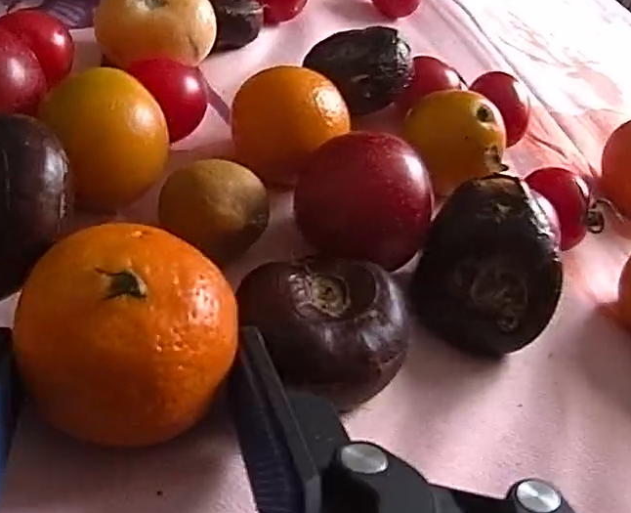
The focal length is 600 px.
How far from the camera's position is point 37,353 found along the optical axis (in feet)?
0.316

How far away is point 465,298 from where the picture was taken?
15.8cm

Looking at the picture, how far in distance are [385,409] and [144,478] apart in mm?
59

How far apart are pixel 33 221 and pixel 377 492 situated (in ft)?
0.286

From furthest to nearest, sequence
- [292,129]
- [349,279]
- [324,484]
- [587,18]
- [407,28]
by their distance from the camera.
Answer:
[587,18] → [407,28] → [292,129] → [349,279] → [324,484]

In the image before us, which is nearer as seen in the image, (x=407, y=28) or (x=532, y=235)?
(x=532, y=235)

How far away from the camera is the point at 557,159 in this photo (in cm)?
25.5

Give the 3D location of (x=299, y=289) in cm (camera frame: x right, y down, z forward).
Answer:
(-0.4, 0.7, 13.7)

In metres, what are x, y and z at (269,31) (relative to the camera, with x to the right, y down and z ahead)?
(-0.017, -0.099, 0.255)

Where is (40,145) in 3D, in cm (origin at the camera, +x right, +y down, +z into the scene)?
(-5.9, -2.4, 12.0)

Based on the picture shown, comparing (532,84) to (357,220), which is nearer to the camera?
(357,220)

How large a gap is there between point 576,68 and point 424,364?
0.898ft

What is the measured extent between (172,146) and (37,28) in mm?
60

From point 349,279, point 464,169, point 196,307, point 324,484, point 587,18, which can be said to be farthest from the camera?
point 587,18

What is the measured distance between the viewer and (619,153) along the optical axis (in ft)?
0.785

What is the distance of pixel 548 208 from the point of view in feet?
0.554

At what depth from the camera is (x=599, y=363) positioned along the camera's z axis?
6.74 inches

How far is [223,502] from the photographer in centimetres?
11.0

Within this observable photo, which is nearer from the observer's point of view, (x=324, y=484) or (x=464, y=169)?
(x=324, y=484)

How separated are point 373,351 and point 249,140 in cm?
7.7

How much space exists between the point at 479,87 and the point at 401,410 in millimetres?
148

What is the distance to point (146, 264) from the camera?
0.103m

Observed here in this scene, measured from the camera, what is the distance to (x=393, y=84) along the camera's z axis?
0.697 ft
